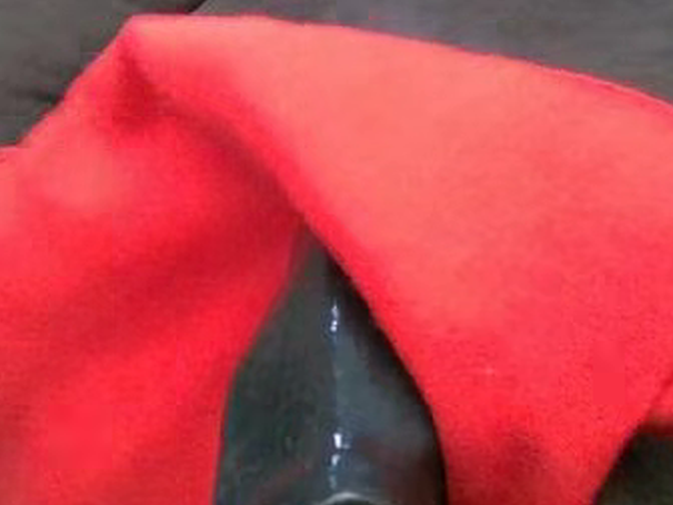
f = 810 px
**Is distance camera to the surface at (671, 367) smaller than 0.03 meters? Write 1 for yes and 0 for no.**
0

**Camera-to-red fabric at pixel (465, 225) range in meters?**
0.060

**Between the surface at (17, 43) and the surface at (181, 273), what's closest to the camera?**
surface at (181, 273)

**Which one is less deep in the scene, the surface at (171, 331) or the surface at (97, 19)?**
surface at (171, 331)

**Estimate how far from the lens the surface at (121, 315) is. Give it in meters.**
0.112

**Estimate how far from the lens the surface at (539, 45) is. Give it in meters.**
0.500

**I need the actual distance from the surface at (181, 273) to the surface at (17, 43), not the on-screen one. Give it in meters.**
0.505

